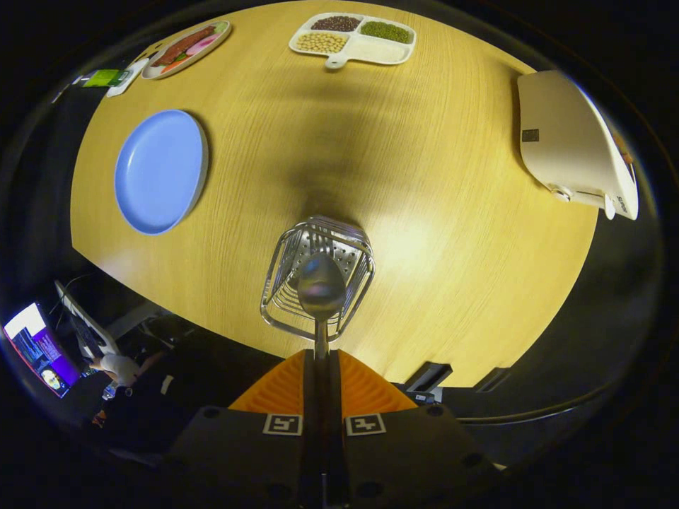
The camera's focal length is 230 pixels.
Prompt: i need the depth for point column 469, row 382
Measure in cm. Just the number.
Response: 31.8

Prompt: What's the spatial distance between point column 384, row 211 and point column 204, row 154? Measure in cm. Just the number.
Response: 22.7

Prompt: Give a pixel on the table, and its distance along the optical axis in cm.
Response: column 445, row 211, 23.6 cm

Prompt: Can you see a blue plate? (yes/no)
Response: Yes

